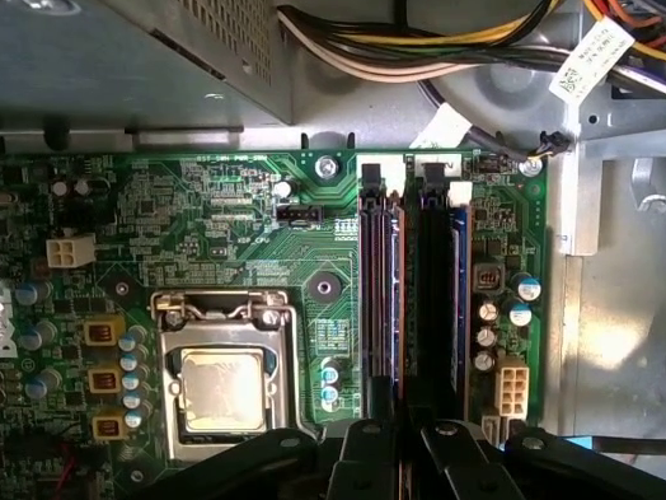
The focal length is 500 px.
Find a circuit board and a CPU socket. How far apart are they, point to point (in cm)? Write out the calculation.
Circuit board: at (131, 286), depth ≈ 18.4 cm
CPU socket: at (226, 342), depth ≈ 18.3 cm
Gap across the image ≈ 4.1 cm
Depth gap = 18.4 - 18.3 = 0.1 cm
Straight-line distance = sqrt(gap across the image^2 + depth gap^2) = sqrt(4.1^2 + 0.1^2) = 4.1 cm
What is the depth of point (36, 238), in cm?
18.2
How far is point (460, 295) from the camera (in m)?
0.16
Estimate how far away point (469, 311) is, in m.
0.17
